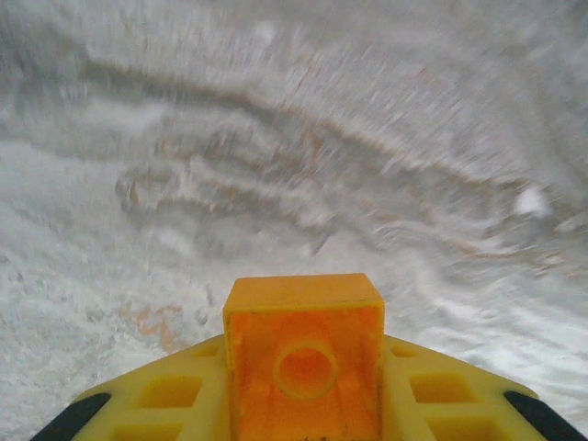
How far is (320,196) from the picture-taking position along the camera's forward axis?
0.19 m

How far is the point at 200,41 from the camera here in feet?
0.59

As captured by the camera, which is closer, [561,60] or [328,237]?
[328,237]

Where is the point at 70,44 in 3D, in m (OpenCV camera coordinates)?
(-0.108, -0.083, 0.168)

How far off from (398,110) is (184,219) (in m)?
0.13

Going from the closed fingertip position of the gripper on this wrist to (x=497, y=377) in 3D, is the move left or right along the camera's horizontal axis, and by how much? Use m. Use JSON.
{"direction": "right", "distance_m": 0.036}

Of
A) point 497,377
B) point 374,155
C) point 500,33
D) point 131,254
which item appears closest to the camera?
point 497,377

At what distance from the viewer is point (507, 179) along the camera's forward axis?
0.21 meters

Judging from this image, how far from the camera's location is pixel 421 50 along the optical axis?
20.3 centimetres

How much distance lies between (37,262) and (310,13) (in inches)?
7.16

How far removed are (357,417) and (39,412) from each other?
0.511 ft

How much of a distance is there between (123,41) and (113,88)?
0.079 ft

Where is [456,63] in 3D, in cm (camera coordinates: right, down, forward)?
(9.1, -9.1, 20.7)

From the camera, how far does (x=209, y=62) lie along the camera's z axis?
180 mm

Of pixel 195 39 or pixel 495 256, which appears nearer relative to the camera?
pixel 195 39

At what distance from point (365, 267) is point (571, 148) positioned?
153 mm

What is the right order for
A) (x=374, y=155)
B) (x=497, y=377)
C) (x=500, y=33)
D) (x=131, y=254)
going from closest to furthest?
(x=497, y=377) → (x=131, y=254) → (x=374, y=155) → (x=500, y=33)

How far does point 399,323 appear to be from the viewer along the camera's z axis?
0.625 feet

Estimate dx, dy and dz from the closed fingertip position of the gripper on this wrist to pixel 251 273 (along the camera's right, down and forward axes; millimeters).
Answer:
(-24, -9, 85)

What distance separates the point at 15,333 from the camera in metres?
0.16

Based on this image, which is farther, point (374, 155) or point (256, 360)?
point (374, 155)

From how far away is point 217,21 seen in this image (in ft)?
0.60

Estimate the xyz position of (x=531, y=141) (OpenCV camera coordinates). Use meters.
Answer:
(0.140, -0.048, 0.214)

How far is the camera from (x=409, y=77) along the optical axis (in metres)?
0.20

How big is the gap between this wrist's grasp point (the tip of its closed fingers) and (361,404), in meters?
0.02

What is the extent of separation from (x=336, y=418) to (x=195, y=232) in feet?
0.40

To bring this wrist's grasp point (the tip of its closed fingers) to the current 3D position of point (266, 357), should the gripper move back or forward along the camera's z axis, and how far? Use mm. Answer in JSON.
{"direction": "back", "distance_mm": 17}
